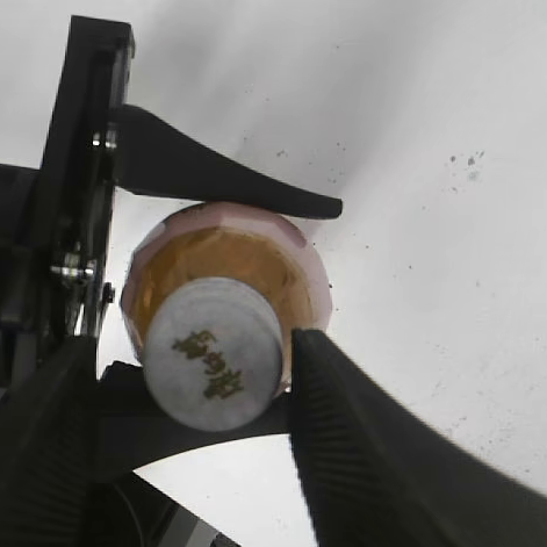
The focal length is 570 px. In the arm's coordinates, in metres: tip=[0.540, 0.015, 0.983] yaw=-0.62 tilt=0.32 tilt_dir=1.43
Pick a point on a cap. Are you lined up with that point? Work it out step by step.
Cap: at (215, 361)
Spot straight below the gripper: (194, 377)
Error right in the image ≈ 0.005 m
Error up in the image ≈ 0.006 m
Image right, in the arm's axes = (cos(yaw), sin(yaw)) = (cos(-0.62), sin(-0.62)) = (0.814, -0.581)
Image up, in the arm's axes = (-sin(yaw), cos(yaw)) = (0.581, 0.814)
Move = error right × image right + error up × image up = 0.005 × (0.814, -0.581) + 0.006 × (0.581, 0.814) = (0.008, 0.002) m
Target = tip + move = (0.540, 0.015) + (0.008, 0.002) = (0.548, 0.017) m
Distance to move = √(0.008² + 0.002²) = 0.008 m
Lined up (within 0.02 m)? 0.008 < 0.02, so yes
